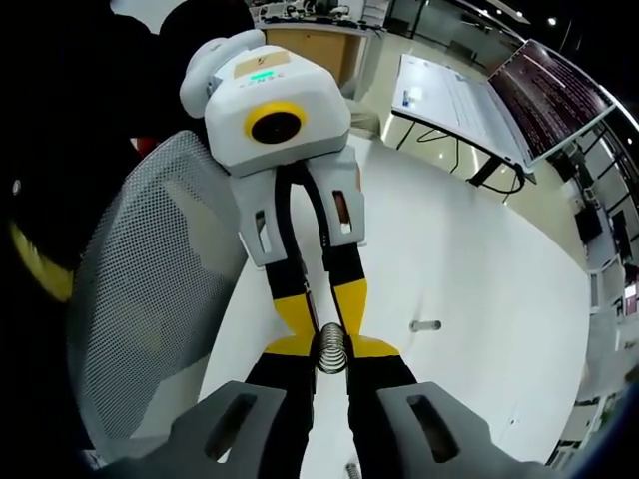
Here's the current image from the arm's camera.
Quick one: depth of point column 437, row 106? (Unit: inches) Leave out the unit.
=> 9.6
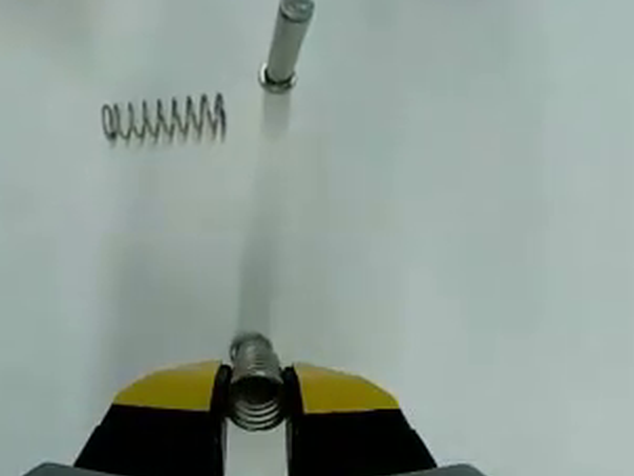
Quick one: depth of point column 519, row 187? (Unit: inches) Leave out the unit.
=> 8.2
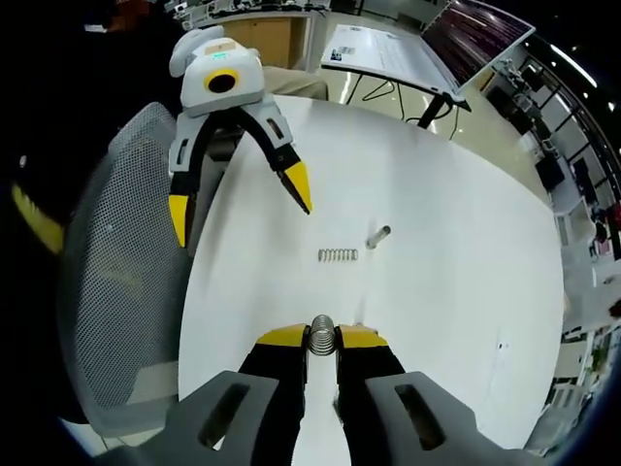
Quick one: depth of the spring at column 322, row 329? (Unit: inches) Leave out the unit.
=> 4.4
